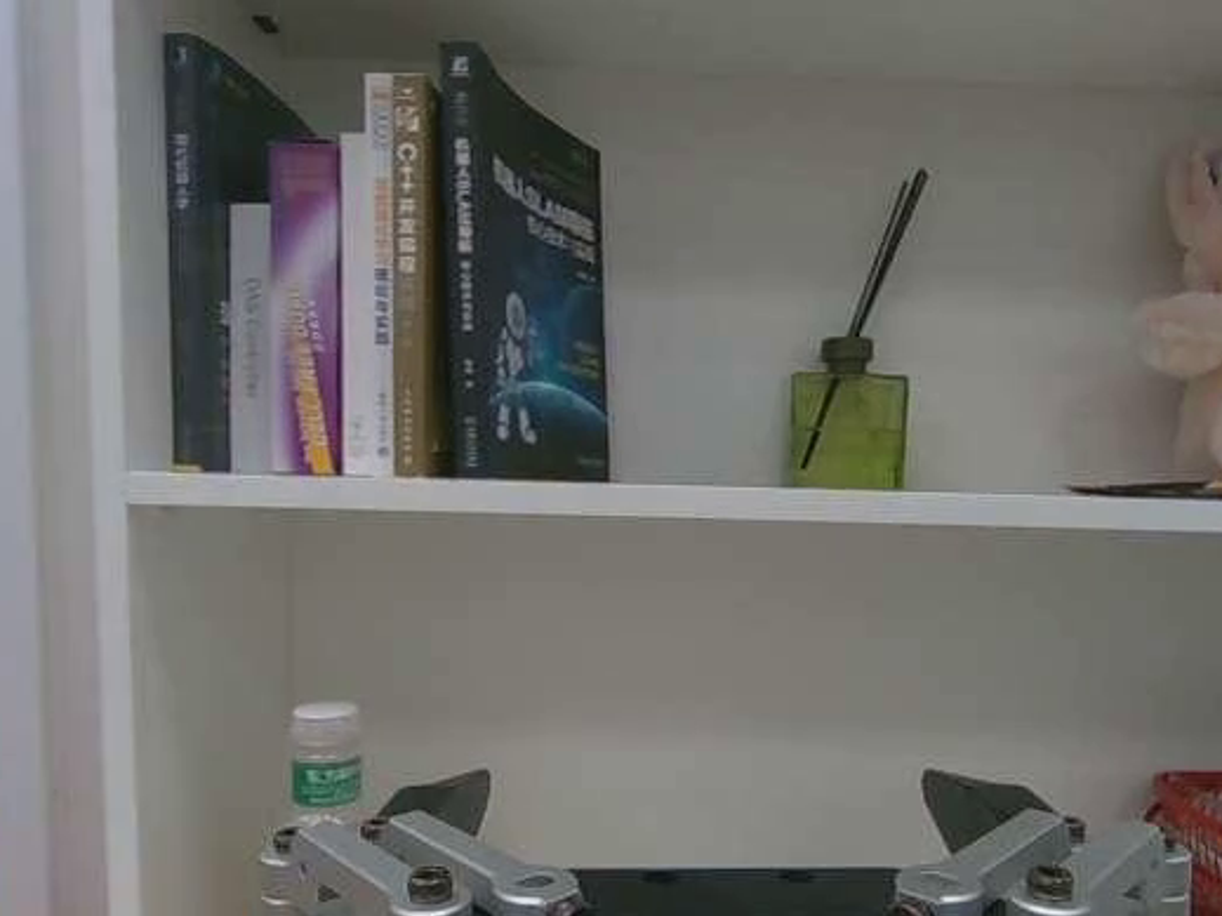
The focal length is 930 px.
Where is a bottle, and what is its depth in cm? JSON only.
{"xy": [323, 728], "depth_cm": 55.5}
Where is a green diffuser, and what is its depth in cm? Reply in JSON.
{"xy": [848, 427], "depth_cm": 71.6}
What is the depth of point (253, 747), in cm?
69.1
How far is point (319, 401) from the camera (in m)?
0.57
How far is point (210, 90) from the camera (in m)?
0.55
